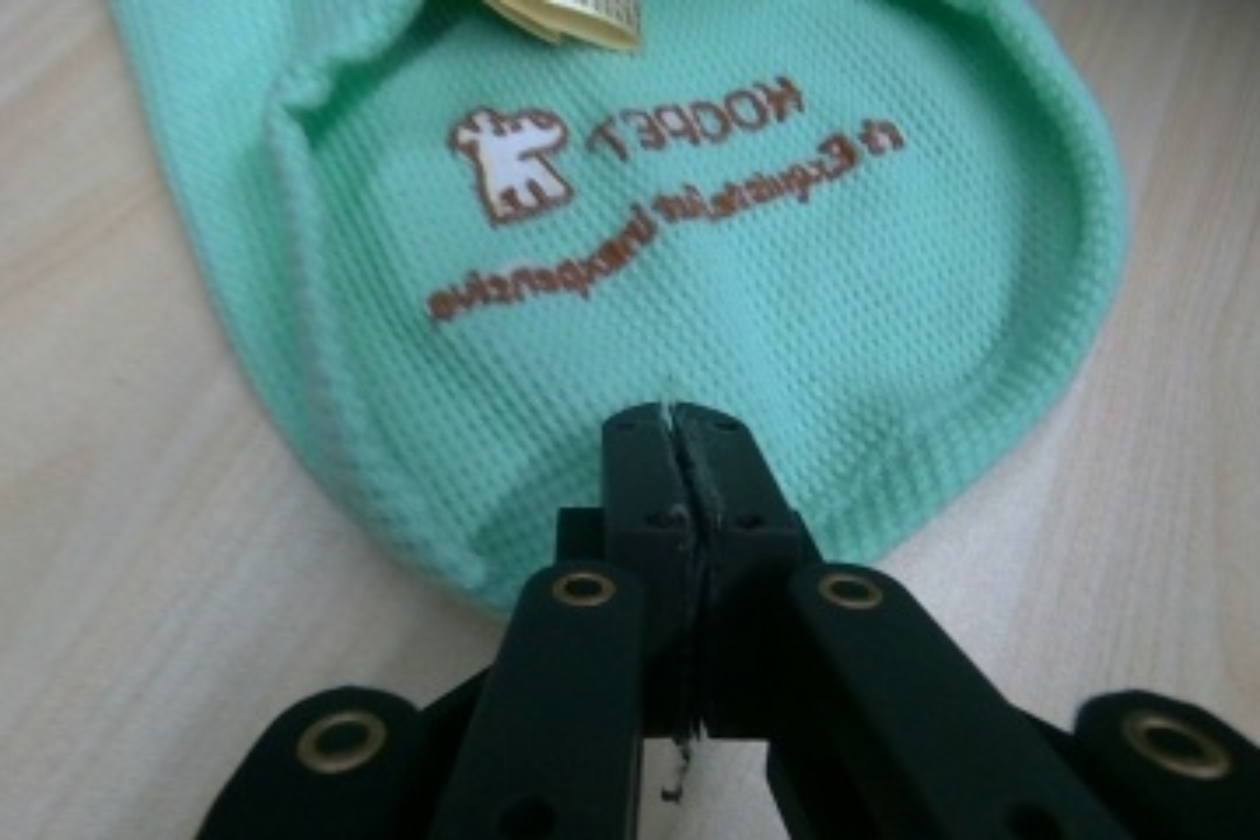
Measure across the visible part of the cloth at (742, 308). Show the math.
Real span ≈ 14.7 cm
Endpoints: (222, 308), (1104, 308)
Span in pixels = 1104 - 222 = 882 px
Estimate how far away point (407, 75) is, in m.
0.134
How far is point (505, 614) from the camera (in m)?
0.090
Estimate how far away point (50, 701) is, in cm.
9.8
